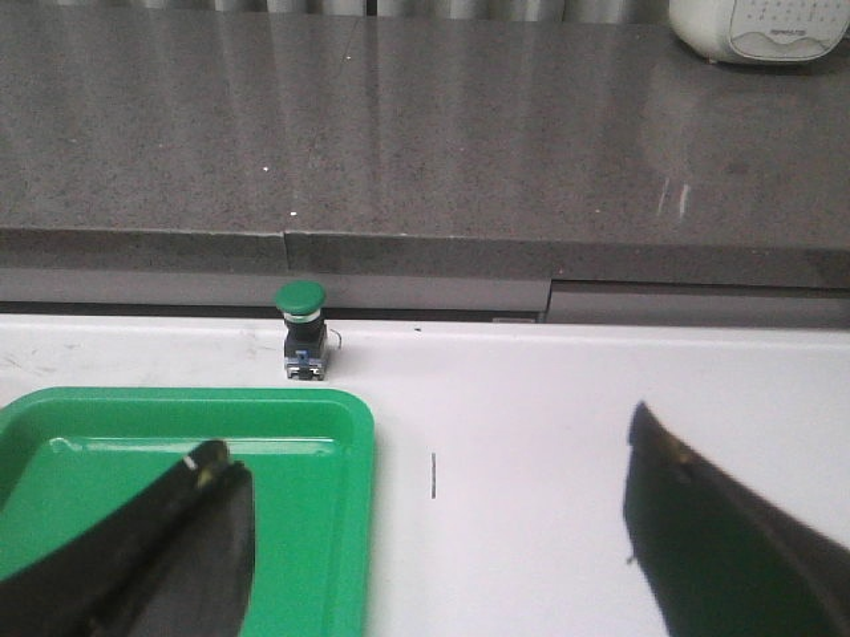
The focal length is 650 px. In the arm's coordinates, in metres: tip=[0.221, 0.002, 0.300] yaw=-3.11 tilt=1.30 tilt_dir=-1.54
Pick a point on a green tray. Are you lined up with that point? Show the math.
Green tray: pixel (81, 447)
Going straight down, the gripper lands: below the image
Gap right in the image ≈ -0.251 m
Gap up in the image ≈ 0.243 m
Image right, in the arm's axes = (cos(yaw), sin(yaw)) = (cos(-3.11), sin(-3.11)) = (-1.000, -0.032)
Image up, in the arm's axes = (-sin(yaw), cos(yaw)) = (0.032, -1.000)
Move = gap right × image right + gap up × image up = -0.251 × (-1.000, -0.032) + 0.243 × (0.032, -1.000) = (0.259, -0.235) m
Goal = tip + move = (0.221, 0.002) + (0.259, -0.235) = (0.480, -0.233) m
Distance to move = √(0.259² + (-0.235)²) = 0.350 m
Lined up (within 0.02 m)? 0.350 ≥ 0.02, so no
